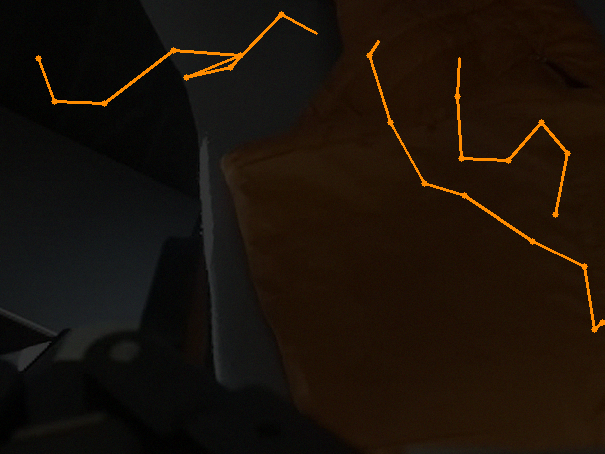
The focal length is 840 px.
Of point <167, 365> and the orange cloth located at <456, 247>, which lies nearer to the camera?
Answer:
point <167, 365>
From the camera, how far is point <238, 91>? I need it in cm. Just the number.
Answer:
80.9
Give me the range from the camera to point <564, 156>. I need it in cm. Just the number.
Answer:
56.3
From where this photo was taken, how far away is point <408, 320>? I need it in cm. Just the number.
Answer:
58.7
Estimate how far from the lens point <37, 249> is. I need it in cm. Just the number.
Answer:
91.4
